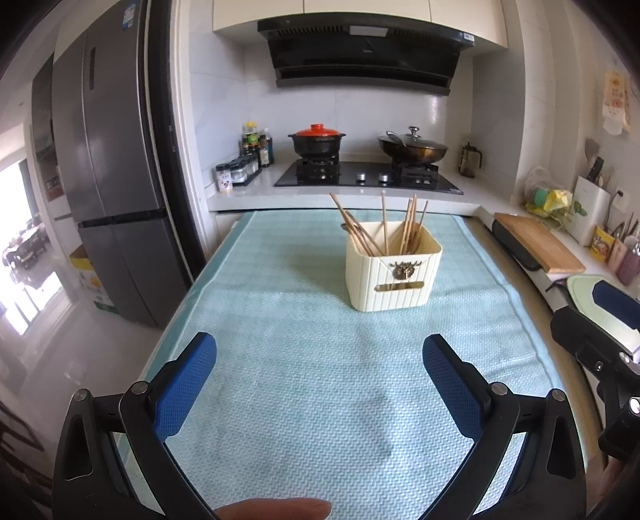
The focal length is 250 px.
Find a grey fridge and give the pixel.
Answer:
[108,160]

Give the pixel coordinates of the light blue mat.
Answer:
(304, 380)

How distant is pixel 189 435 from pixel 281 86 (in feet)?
4.518

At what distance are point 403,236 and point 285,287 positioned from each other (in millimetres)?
274

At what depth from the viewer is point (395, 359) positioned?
371 mm

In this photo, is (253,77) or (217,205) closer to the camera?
(217,205)

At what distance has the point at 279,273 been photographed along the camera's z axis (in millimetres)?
578

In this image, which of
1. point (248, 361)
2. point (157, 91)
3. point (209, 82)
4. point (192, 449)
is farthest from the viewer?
point (209, 82)

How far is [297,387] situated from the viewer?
344 millimetres

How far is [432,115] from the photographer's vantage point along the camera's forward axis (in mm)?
1081

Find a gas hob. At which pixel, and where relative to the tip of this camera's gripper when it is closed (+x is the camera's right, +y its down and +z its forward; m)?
(368, 176), offset (0.215, -0.415, 0.869)

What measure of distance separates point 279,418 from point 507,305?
529 millimetres

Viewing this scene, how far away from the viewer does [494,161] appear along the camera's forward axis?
90.6 cm

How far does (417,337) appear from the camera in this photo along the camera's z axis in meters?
0.408

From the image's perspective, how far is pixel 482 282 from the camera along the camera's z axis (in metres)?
0.518

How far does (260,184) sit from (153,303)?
3.043 feet

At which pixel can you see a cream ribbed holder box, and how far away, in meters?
[394,276], 0.416 meters

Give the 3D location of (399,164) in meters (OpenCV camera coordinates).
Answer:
(0.361, -0.449, 1.000)

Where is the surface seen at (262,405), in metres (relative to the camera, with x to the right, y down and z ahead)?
(-0.083, 0.207, 0.317)

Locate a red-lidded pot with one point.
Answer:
(318, 140)

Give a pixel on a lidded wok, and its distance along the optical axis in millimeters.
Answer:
[412, 146], 848 millimeters

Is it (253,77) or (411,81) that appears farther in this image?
(253,77)

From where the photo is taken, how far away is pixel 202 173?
2.661ft
